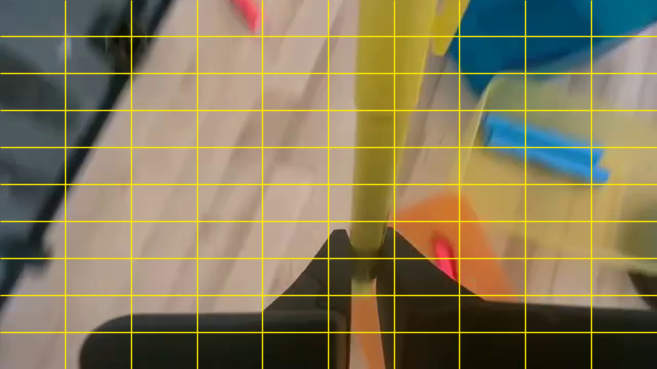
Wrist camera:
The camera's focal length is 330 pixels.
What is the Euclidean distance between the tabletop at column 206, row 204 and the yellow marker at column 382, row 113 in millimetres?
About 322 mm
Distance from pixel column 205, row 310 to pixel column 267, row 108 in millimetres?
About 220 mm
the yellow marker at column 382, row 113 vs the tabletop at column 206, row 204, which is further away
The tabletop
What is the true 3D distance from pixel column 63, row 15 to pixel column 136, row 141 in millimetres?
About 187 mm
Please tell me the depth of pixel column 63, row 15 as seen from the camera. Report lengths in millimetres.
About 394 mm
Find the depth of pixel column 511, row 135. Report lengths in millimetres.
About 339 mm
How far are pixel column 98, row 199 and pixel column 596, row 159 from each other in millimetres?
About 516 mm
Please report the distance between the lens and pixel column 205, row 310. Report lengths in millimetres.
About 326 mm
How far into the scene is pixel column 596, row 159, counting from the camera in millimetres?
About 326 mm
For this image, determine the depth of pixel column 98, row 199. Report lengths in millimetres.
About 355 mm
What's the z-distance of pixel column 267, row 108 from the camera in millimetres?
About 372 mm
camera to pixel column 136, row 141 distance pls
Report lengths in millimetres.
About 368 mm
